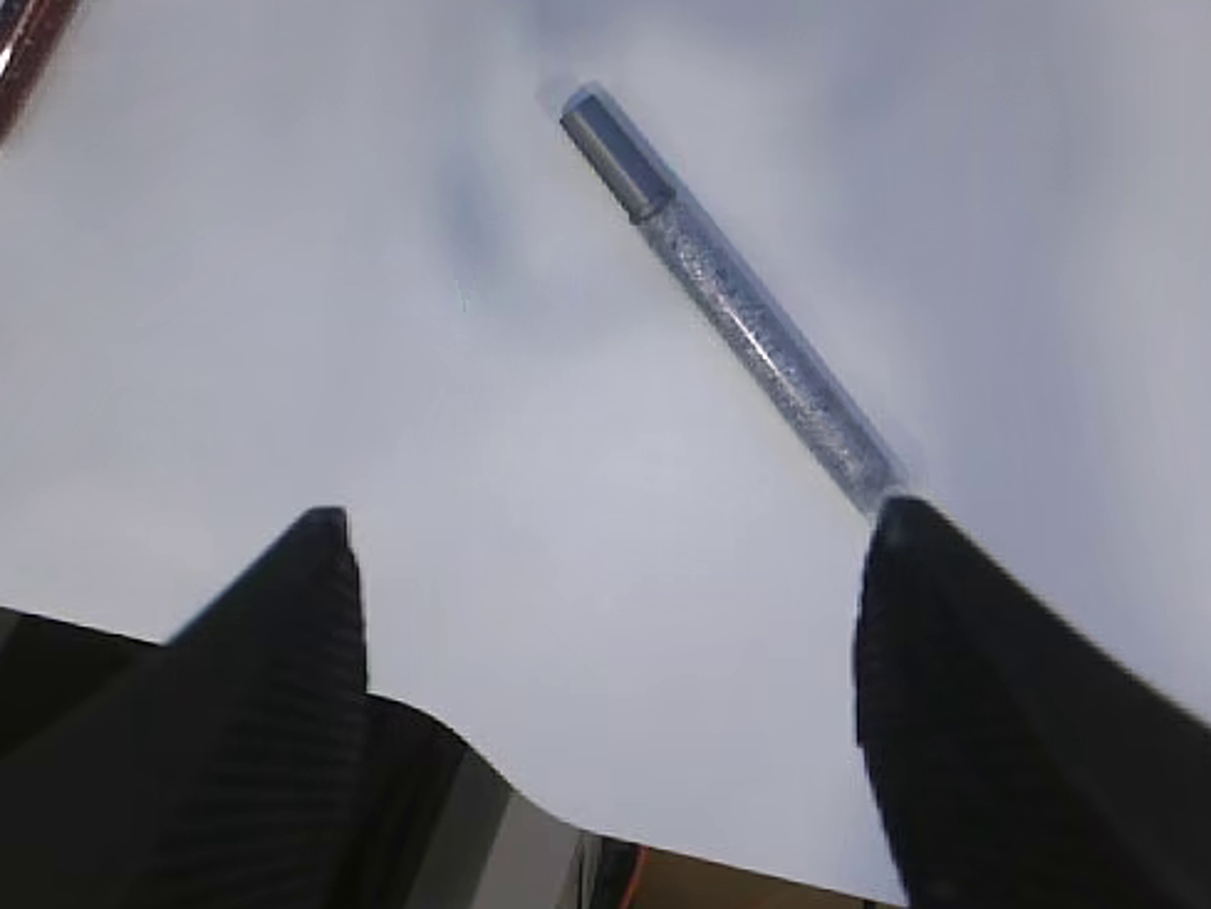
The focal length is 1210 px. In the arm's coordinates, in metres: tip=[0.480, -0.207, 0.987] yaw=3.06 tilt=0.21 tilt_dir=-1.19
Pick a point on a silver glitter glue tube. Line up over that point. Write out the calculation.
Silver glitter glue tube: pixel (684, 236)
Spot straight below the gripper: (657, 210)
Gap right in the picture ≈ 0.007 m
Gap up in the picture ≈ -0.006 m
Picture right, in the arm's axes = (cos(yaw), sin(yaw)) = (cos(3.06), sin(3.06)) = (-0.997, 0.082)
Picture up, in the arm's axes = (-sin(yaw), cos(yaw)) = (-0.082, -0.997)
Move = gap right × picture right + gap up × picture up = 0.007 × (-0.997, 0.082) + (-0.006) × (-0.082, -0.997) = (-0.006, 0.007) m
Target = tip + move = (0.480, -0.207) + (-0.006, 0.007) = (0.474, -0.200) m
Distance to move = √((-0.006)² + 0.007²) = 0.009 m
Already lined up (within 0.02 m)? 0.009 < 0.02, so yes
